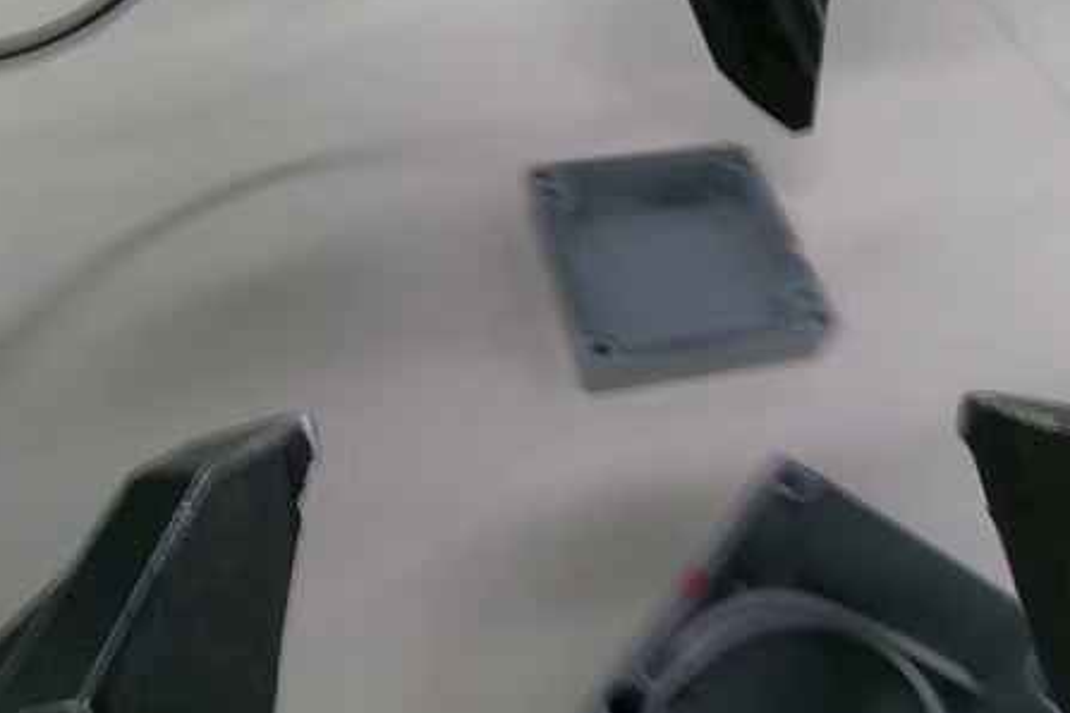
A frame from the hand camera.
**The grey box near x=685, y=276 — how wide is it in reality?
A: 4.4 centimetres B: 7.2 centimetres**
B: 7.2 centimetres

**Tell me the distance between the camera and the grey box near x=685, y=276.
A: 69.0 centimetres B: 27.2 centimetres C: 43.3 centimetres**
B: 27.2 centimetres

